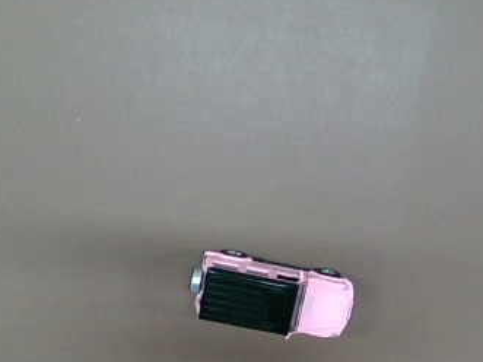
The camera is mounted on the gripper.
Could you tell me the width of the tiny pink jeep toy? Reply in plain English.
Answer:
The real width of the tiny pink jeep toy is roughly 0.055 metres.
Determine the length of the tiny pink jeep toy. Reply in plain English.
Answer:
Lengthwise, the tiny pink jeep toy comes in at around 0.129 metres.
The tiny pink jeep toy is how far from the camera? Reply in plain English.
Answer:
From the lens, the tiny pink jeep toy is about 0.429 metres away.
